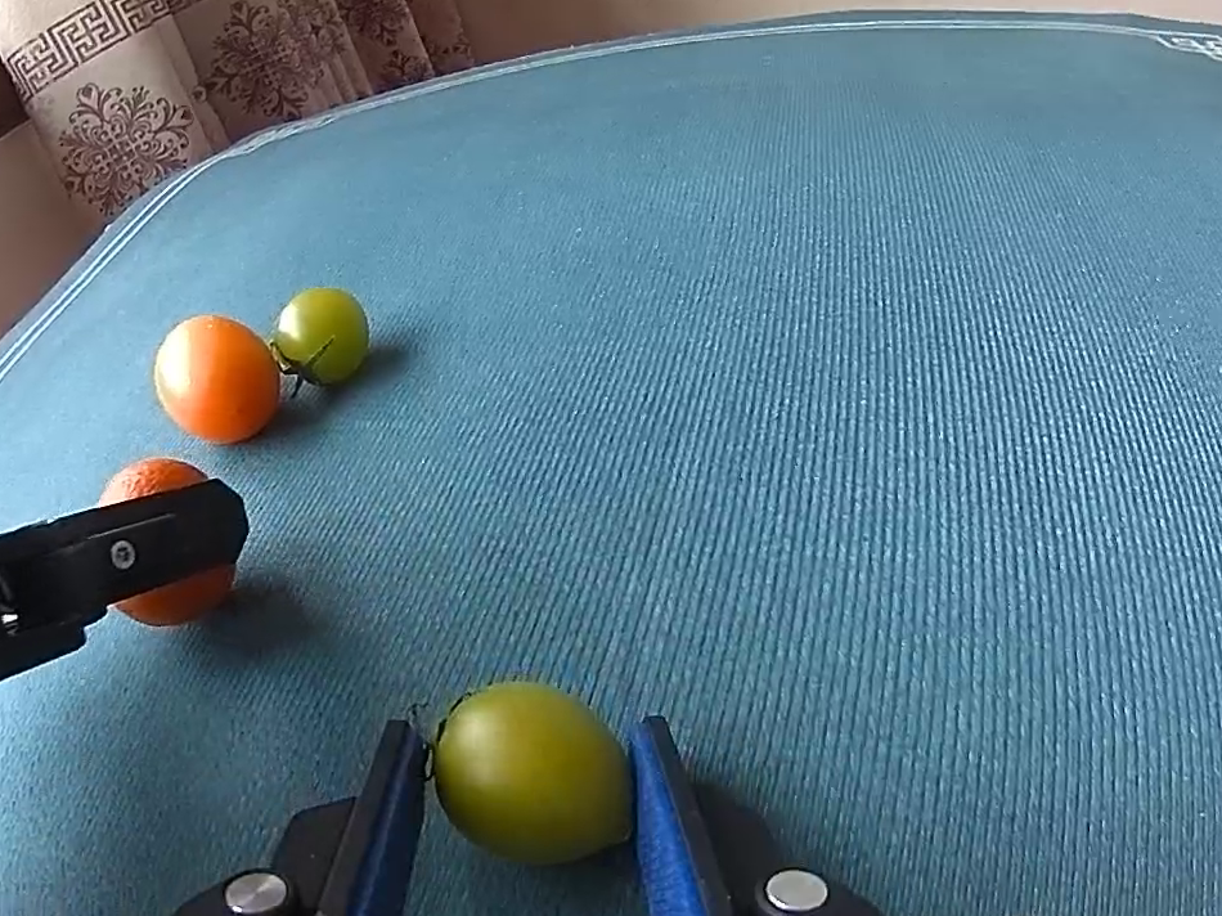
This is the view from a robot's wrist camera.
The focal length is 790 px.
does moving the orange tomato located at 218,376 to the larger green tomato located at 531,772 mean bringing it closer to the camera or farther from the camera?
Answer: closer
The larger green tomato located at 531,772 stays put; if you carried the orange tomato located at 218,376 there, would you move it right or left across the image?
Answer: right
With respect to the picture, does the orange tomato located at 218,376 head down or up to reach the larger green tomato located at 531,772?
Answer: down
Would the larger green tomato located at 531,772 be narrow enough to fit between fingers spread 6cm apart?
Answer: yes
